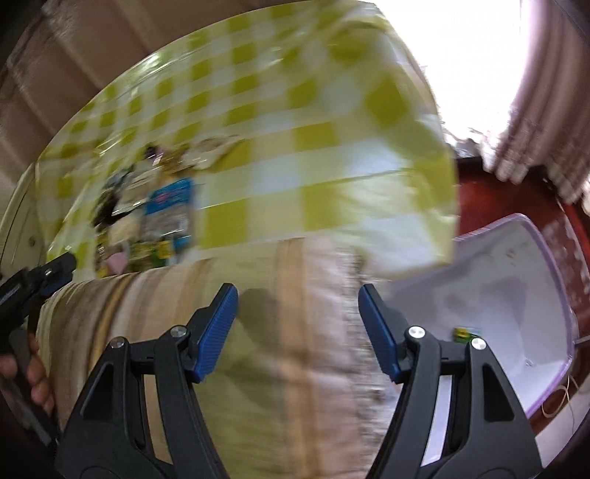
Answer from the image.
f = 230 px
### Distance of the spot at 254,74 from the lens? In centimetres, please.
It's roughly 39.4 centimetres from the lens.

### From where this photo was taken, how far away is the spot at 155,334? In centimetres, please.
Close to 11.8 centimetres.

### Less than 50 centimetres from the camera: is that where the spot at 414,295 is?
yes

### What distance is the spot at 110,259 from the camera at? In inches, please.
About 8.5 inches from the camera.

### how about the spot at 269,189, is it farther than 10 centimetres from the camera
yes

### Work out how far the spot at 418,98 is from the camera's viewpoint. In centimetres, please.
About 19.3 centimetres.

